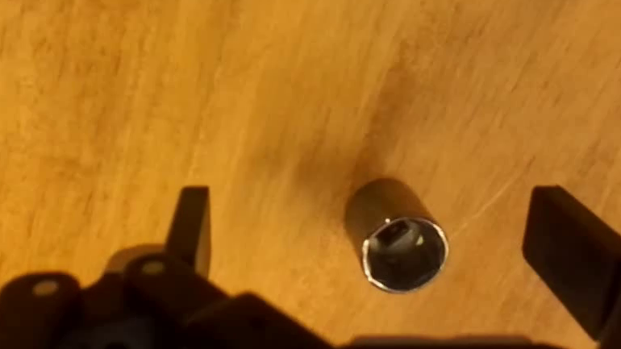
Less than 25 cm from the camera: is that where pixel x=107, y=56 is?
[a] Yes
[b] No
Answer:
[a]
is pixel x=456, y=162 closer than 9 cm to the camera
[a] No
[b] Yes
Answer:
[a]
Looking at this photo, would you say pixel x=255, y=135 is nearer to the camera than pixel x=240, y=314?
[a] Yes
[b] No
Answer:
[b]
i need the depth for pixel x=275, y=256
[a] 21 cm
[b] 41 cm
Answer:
[a]
